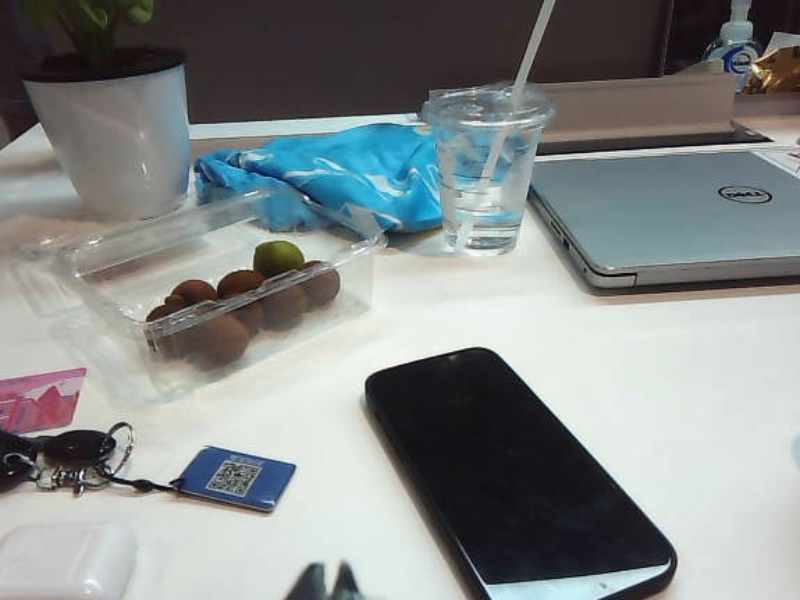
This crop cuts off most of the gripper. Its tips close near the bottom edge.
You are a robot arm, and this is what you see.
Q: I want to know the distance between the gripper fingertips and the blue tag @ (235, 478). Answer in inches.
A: 8.4 inches away.
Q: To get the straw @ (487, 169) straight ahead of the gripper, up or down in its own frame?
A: To aim directly at the straw @ (487, 169), the end effector must shift, in its own frame, down.
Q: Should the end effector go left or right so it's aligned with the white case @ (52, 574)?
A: For the white case @ (52, 574), it's left.
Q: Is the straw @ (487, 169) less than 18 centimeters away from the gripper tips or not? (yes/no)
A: No.
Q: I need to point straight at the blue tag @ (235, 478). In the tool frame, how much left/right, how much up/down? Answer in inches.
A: To line the gripper up with the blue tag @ (235, 478) in its own frame, it should move 2.5 inches to the left and 4.8 inches down.
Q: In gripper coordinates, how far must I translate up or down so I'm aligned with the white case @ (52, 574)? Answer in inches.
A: For the arm to point straight at the white case @ (52, 574), its up/down shift in the end effector's frame is 4.5 inches down.
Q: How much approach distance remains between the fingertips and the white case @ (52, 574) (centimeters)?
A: 9.8 centimeters from the fingertips.
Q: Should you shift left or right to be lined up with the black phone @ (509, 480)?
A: The black phone @ (509, 480)? right.
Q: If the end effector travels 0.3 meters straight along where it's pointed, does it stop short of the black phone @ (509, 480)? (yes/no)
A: No.
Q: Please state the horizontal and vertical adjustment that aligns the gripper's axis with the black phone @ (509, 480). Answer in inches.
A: Move the gripper 2.4 inches to the right and 4.5 inches down.
